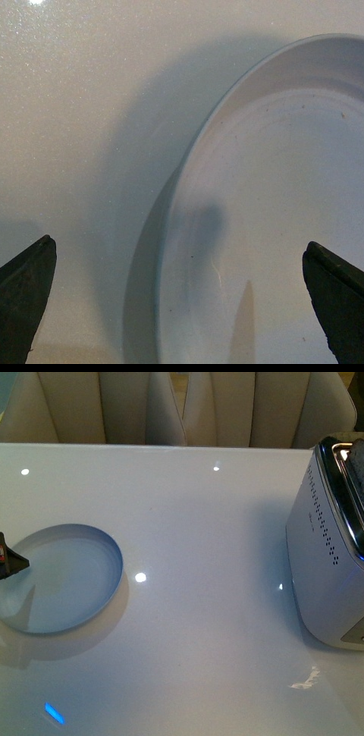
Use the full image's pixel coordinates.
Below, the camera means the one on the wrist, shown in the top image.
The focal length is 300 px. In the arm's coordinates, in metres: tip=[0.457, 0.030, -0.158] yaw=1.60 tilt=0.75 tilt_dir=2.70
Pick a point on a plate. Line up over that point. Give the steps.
Plate: at (285, 197)
Going straight down, the gripper lands at: (150, 245)
Gap right in the image ≈ 0.064 m
Gap up in the image ≈ 0.022 m
Image right, in the arm's axes = (cos(yaw), sin(yaw)) = (cos(1.60), sin(1.60)) = (-0.029, 1.000)
Image up, in the arm's axes = (-sin(yaw), cos(yaw)) = (-1.000, -0.029)
Move = gap right × image right + gap up × image up = 0.064 × (-0.029, 1.000) + 0.022 × (-1.000, -0.029) = (-0.024, 0.063) m
Target = tip + move = (0.457, 0.030) + (-0.024, 0.063) = (0.433, 0.093) m
Length of the move = √((-0.024)² + 0.063²) = 0.067 m
Lined up before the move (within 0.02 m)? 0.067 ≥ 0.02, so no
